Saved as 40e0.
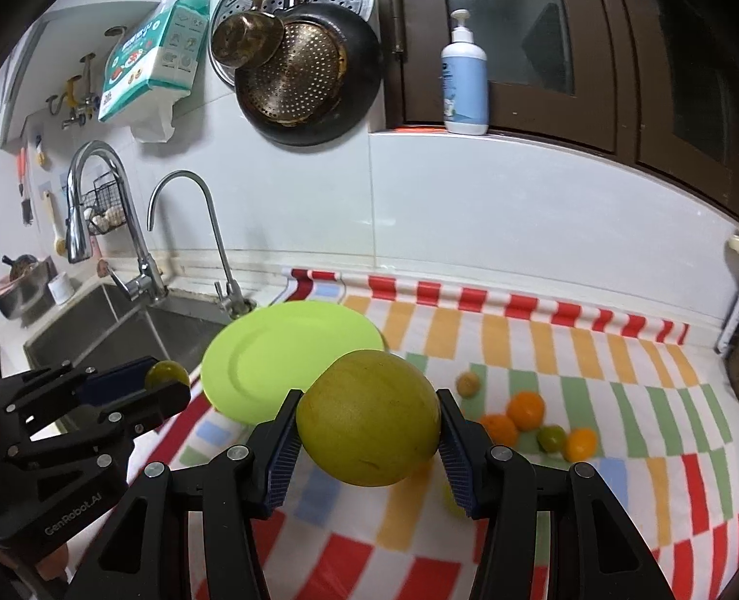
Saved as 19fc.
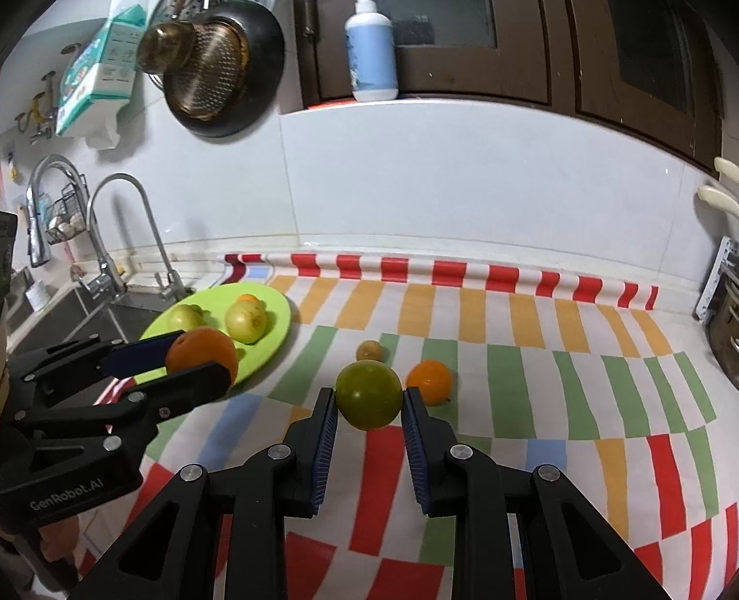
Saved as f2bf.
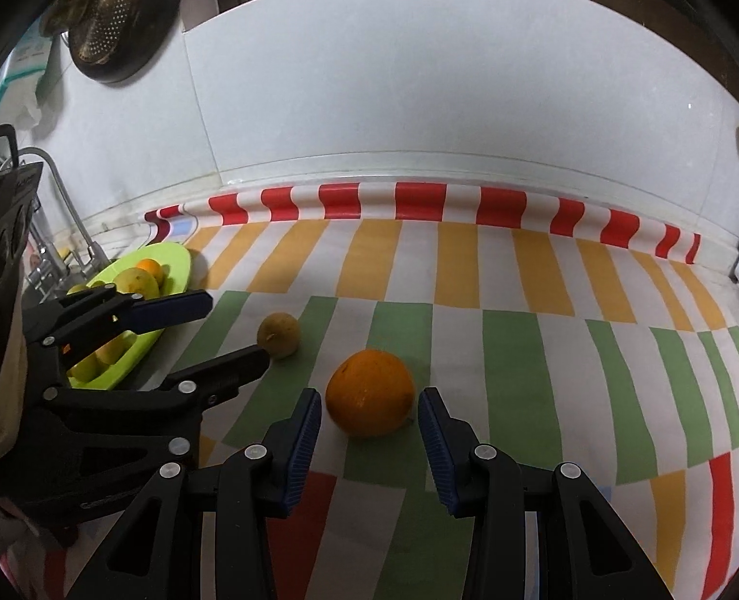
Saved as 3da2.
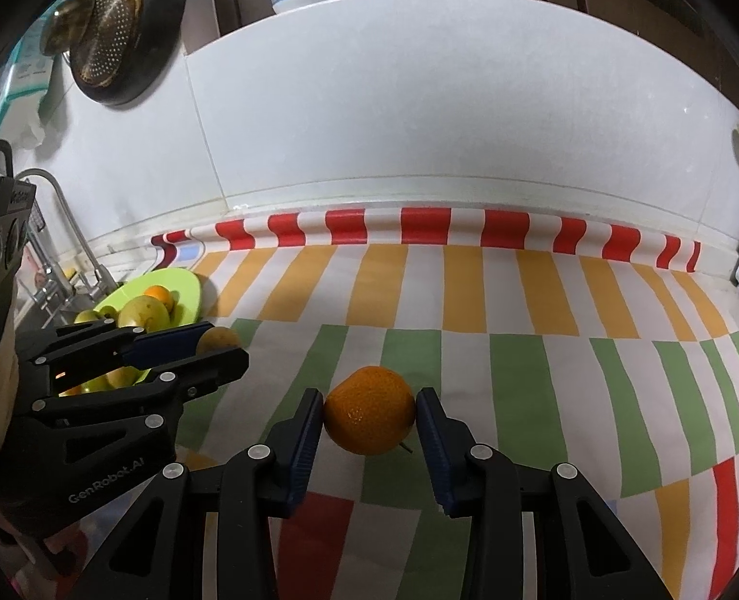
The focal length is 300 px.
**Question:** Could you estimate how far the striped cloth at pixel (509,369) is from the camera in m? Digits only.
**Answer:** 0.163

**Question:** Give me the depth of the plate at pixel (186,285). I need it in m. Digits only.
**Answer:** 0.254

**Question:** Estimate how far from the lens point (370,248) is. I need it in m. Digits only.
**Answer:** 0.281

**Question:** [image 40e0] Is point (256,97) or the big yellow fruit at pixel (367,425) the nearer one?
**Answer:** big yellow fruit at pixel (367,425)

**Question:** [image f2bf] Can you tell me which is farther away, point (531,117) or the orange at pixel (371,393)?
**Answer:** point (531,117)

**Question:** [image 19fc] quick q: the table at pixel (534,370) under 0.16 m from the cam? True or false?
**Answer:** false

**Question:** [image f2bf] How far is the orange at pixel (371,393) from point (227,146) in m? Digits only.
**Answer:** 0.301

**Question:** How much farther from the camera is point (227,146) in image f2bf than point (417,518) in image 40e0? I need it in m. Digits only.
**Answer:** 0.083

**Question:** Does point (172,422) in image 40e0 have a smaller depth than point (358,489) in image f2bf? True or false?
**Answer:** false

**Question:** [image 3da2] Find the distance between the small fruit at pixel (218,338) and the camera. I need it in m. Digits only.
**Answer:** 0.139

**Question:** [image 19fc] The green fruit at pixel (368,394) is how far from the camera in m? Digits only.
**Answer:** 0.107

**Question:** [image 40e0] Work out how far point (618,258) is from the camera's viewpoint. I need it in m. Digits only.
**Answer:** 0.318

